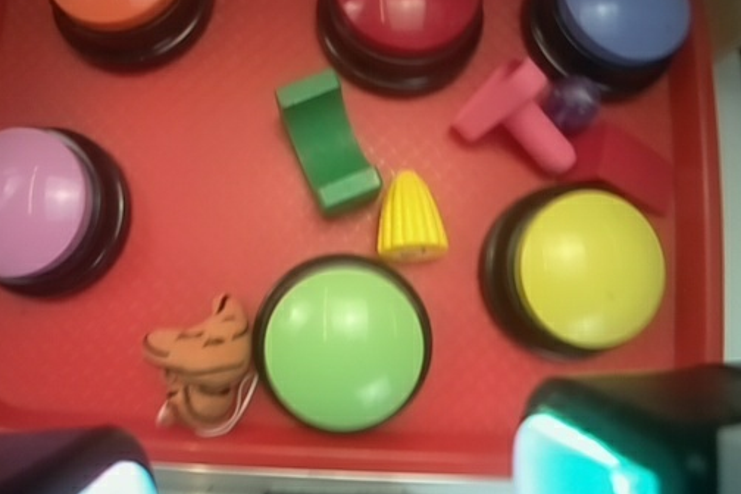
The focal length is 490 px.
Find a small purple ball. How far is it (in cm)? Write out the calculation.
Location: (574, 99)
Edges: (553, 122), (592, 82)
Span in pixels = sqrt((592 - 553)**2 + (122 - 82)**2) = 56 px
Real span ~ 2.6 cm
Depth = focal length * real span / span in pixels = 490 * 2.6 / 56 = 22.8 cm
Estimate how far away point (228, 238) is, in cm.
25.0
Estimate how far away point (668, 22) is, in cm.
23.1
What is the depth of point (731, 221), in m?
0.264
